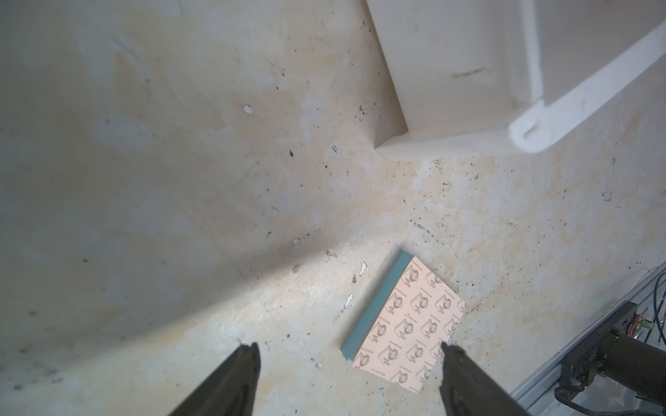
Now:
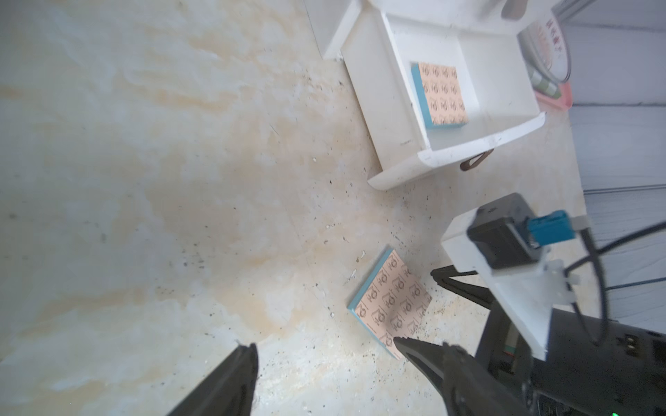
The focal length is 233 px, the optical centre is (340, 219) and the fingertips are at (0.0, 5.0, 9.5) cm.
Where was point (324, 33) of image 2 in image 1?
out of view
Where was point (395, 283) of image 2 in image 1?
[415, 303]
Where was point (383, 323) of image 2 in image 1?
[395, 361]
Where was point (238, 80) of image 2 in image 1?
out of view
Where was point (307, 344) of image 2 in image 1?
[285, 411]
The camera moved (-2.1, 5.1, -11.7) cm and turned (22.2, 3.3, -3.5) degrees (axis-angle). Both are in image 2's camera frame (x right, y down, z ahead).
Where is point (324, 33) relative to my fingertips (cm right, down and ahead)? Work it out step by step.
Match in image 1: out of view, so can't triangulate
Depth ≈ 23.8 cm
Right of the camera ≈ -1.6 cm
Down from the camera ≈ -17.8 cm
From the fingertips = (right, down, depth) - fingertips = (-1.6, -17.8, 23.8) - (0.0, 5.0, 9.5) = (-1.6, -22.8, 14.3) cm
Would the fingertips close on that exact spot? no
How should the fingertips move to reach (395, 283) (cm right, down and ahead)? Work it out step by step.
Match in image 1: (415, 303)
Lens distortion: small
Corrected for the turn = (415, 303) rotated by (-22.2, -3.3, 3.5) degrees = (408, 432)
Disparity in y = 432 - 283 = 149 px
Pixels from centre = 432 - 219 = 213 px
Depth = (focal length * move down - pixels from centre * move ahead) / disparity = (233 * 5.1 - 213 * (-11.7)) / 149 = (1188.3 - (-2492.1)) / 149 = 3680.4 / 149 = 24.7 cm
Right of the camera ≈ 5.9 cm
Down from the camera ≈ 6.4 cm
From the fingertips = (right, down, depth) - fingertips = (5.9, 6.4, 24.7) - (0.0, 5.0, 9.5) = (5.9, 1.4, 15.2) cm
Would the fingertips close on that exact spot? no
